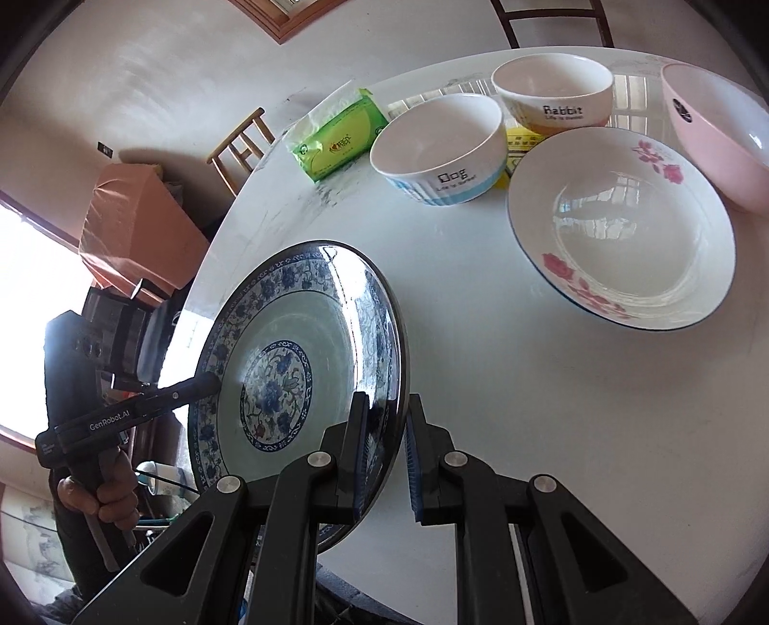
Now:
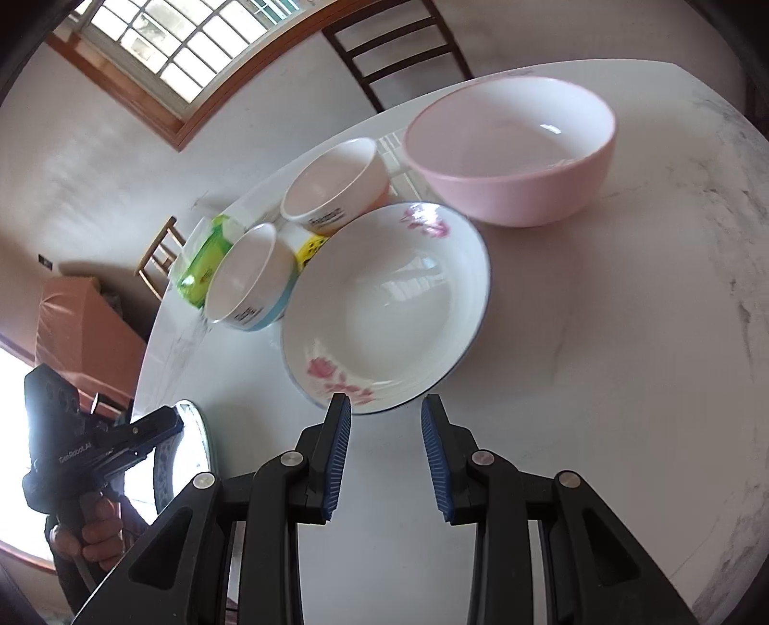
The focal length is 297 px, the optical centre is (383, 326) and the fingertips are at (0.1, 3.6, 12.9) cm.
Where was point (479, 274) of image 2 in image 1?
[721, 235]
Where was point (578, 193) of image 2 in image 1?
out of view
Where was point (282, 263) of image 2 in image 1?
[501, 139]
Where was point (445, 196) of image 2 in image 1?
[691, 147]
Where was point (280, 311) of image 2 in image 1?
[481, 192]
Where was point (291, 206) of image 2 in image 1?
[504, 86]
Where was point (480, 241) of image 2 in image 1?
[721, 203]
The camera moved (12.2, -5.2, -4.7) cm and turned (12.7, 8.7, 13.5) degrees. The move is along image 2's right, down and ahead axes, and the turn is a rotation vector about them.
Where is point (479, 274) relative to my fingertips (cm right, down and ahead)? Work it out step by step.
In image 1: (721, 235)
Lens distortion: too large to triangulate
Depth by eye ≈ 17.6 cm
Right of the camera ≈ 6.0 cm
Down from the camera ≈ -3.2 cm
Offset = (right, down, depth) - fingertips = (6.0, -3.2, 17.6) - (0.1, 3.6, 12.9) = (5.9, -6.8, 4.7) cm
If I closed now, would that point be between the fingertips? no
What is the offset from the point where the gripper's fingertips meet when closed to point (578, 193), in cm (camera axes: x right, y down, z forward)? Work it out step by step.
In image 1: out of view, so can't triangulate
Depth by eye ≈ 12.3 cm
Right of the camera ≈ 10.6 cm
Down from the camera ≈ -7.3 cm
Offset = (right, down, depth) - fingertips = (10.6, -7.3, 12.3) - (0.1, 3.6, 12.9) = (10.5, -10.9, -0.6) cm
If I closed now, would that point be between the fingertips? no
